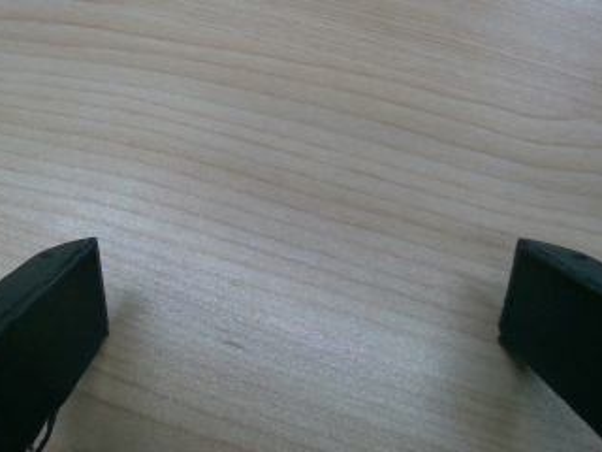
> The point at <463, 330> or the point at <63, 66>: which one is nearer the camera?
the point at <463, 330>
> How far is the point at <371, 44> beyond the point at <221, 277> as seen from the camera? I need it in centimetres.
4.1 centimeters
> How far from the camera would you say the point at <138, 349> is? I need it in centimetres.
9.2 centimeters
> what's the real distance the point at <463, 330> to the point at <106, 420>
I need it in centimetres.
8.4 centimeters
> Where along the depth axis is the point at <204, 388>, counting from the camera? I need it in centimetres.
9.0 centimeters
